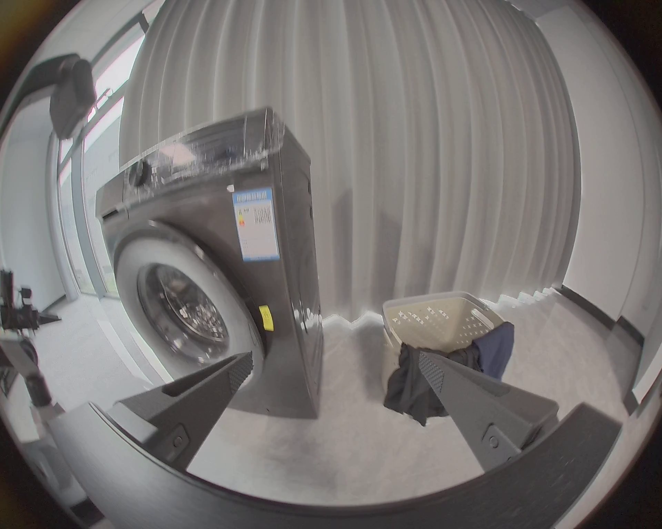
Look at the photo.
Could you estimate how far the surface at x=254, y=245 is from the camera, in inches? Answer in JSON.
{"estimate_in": 11.0}
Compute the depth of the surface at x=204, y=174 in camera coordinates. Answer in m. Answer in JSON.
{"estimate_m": 0.228}
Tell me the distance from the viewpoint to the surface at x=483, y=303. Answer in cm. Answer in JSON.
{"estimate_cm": 51.4}
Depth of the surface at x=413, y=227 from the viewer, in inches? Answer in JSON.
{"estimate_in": 33.4}
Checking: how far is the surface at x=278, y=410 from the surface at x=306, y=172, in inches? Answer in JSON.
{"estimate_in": 30.3}
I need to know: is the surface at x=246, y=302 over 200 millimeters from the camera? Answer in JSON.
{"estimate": true}
